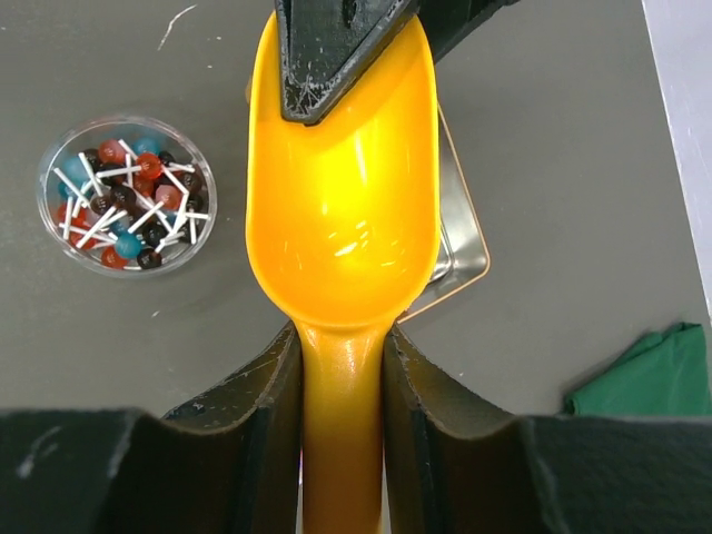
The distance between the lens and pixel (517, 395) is 40.6 cm.
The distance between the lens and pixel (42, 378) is 25.1 cm.
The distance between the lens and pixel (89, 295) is 26.1 cm.
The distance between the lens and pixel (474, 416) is 7.3 cm.
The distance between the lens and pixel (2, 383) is 24.3 cm.
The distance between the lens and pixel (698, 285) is 53.1 cm.
